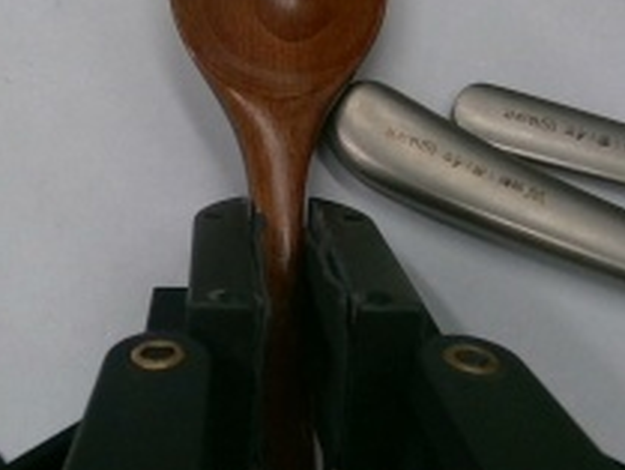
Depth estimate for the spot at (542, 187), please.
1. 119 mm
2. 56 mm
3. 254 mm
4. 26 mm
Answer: 1
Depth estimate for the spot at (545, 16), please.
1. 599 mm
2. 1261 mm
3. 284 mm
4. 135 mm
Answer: 4
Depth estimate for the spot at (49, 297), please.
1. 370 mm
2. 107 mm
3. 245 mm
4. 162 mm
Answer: 2
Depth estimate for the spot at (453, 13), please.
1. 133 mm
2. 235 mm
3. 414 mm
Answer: 1
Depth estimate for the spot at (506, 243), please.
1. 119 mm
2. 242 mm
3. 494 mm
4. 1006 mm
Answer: 1
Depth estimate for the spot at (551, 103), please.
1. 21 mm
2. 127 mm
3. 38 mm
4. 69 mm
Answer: 2
